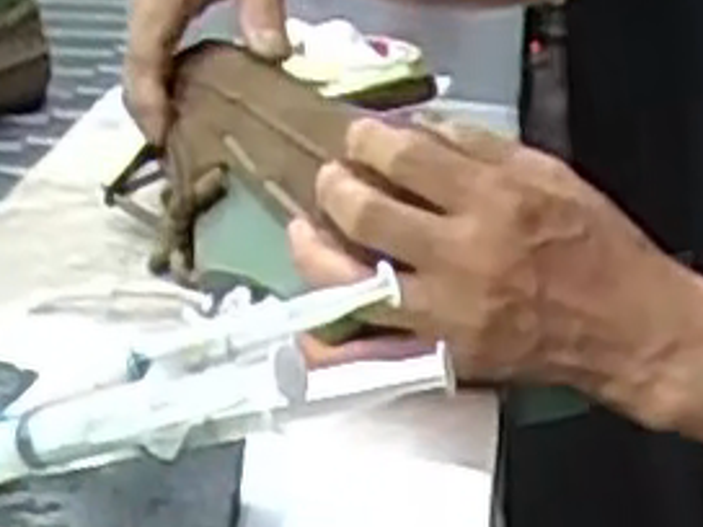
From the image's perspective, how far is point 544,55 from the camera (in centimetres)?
232.4

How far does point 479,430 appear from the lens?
0.62 metres

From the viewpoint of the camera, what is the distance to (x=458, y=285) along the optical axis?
24.24 inches

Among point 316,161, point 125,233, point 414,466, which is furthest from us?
point 125,233

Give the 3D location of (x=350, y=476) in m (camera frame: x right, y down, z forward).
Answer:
(0.000, 0.079, 0.607)

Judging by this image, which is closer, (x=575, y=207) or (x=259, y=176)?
(x=575, y=207)

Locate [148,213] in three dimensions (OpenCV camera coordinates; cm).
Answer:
(-9.8, -2.4, 79.4)

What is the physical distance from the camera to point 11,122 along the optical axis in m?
1.17

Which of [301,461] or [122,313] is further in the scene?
[122,313]

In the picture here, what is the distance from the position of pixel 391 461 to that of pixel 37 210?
30.6cm

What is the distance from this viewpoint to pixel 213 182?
726 mm

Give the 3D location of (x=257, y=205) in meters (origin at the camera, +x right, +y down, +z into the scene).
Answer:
(-0.041, -0.025, 0.712)

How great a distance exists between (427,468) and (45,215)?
30.6cm

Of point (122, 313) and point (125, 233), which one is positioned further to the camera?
point (125, 233)

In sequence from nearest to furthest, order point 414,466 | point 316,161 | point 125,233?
point 414,466 → point 316,161 → point 125,233

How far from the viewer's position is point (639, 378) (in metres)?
0.63

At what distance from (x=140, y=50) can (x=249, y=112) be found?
68mm

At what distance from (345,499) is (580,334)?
0.357 ft

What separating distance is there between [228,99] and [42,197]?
14.0 centimetres

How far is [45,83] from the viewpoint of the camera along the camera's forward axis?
3.956 ft

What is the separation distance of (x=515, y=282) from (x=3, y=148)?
1.893 feet

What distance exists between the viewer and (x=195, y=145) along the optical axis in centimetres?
73.7

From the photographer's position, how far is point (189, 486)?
49.4 centimetres
